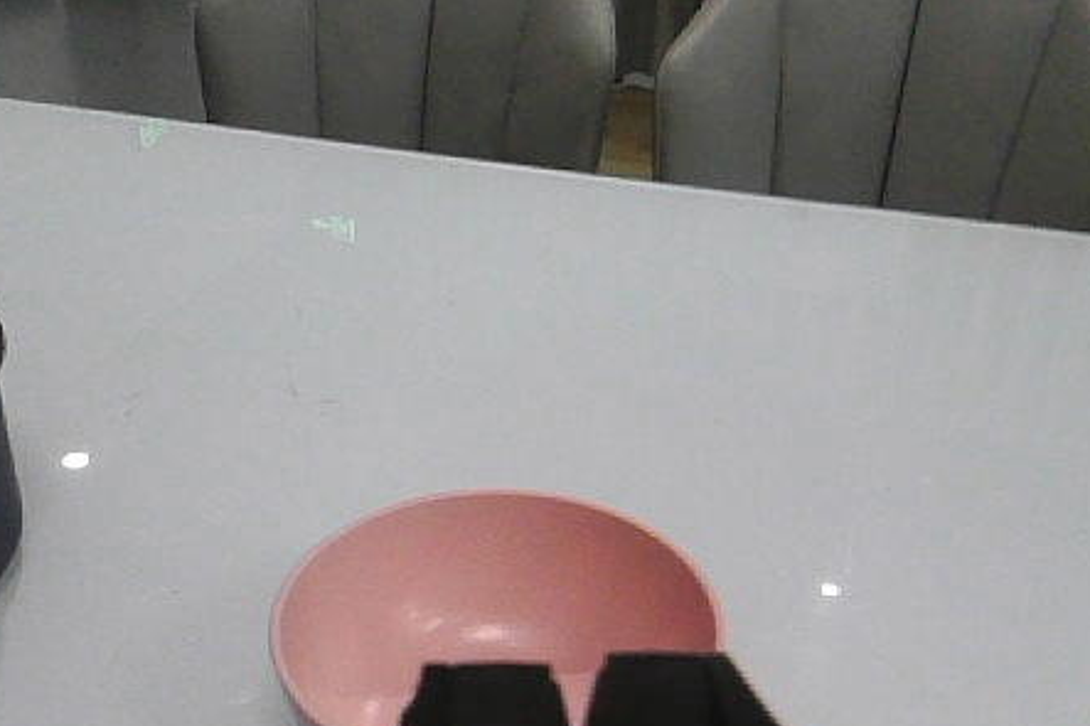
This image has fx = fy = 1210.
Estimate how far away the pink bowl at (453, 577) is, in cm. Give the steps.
Real span ≈ 13.0 cm
Edges: (282, 675), (691, 567)
Span in pixels = √((691 - 282)² + (675 - 567)²) = 423 px
Depth = focal length × real span / span in pixels = 1210 × 13.0 / 423 = 37.2 cm
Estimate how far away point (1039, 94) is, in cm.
119.1
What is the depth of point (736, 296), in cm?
72.5
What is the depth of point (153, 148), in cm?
91.3
